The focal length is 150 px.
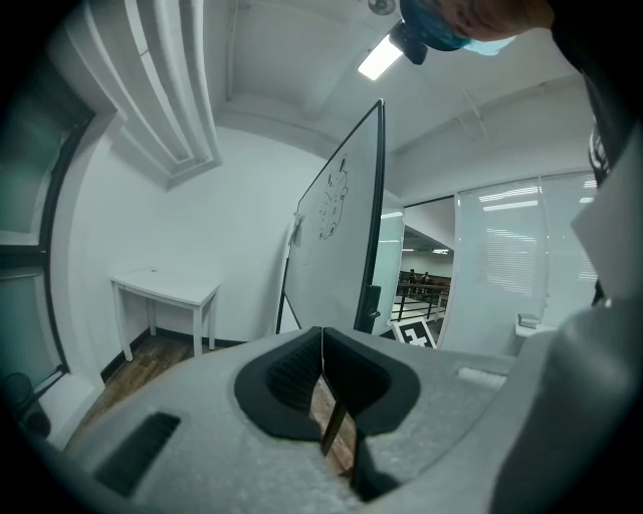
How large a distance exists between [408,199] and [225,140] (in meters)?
2.911

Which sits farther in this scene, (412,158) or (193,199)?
(412,158)

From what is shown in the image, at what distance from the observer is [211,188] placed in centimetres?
136.8

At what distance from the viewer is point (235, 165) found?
145.6cm

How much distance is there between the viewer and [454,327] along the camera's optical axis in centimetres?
145.3

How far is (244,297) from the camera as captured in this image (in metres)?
1.543

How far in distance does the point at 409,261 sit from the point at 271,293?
10.400 ft

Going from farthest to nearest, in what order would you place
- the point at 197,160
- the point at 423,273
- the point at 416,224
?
the point at 423,273 → the point at 416,224 → the point at 197,160

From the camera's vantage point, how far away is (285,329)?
5.715ft

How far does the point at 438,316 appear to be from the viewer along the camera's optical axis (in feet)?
11.732

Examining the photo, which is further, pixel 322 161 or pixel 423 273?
pixel 423 273

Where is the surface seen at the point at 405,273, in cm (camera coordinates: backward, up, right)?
(-332.1, -44.5, 197.3)

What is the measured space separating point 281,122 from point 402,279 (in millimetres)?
3810

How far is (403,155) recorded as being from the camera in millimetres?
2504

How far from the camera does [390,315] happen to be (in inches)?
94.66

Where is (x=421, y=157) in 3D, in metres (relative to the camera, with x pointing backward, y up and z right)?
(-2.177, 1.774, 1.797)

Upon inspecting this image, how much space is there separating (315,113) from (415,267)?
150.90 inches

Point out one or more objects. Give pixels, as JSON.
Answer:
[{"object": "whiteboard", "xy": [342, 241]}]
